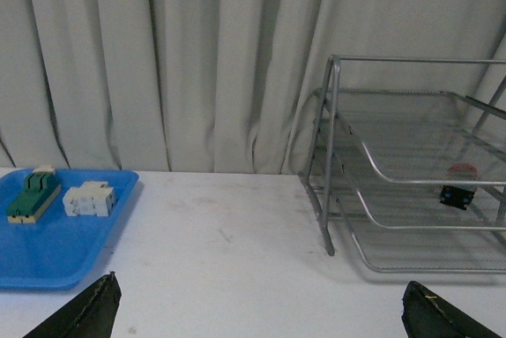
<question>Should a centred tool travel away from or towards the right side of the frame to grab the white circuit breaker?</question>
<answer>away from</answer>
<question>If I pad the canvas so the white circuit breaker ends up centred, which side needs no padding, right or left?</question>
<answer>right</answer>
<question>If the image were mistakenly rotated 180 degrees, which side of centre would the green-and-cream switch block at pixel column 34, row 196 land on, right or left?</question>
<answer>right</answer>
